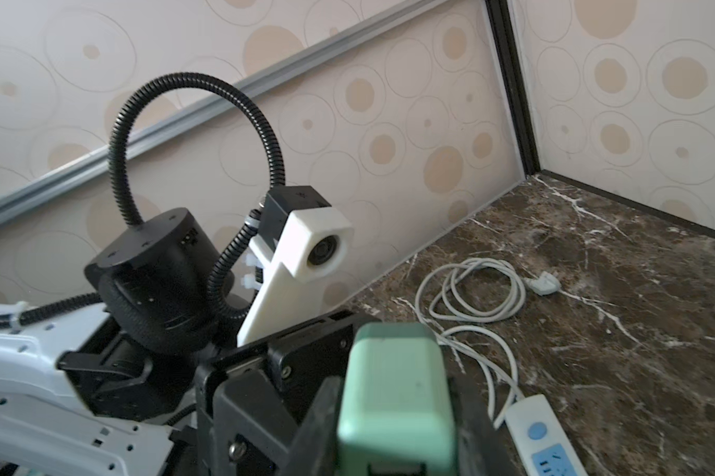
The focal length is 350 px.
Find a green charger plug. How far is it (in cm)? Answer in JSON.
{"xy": [396, 431], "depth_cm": 7.2}
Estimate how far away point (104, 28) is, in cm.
50.0
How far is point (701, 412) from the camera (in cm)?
36.3
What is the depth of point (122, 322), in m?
0.219
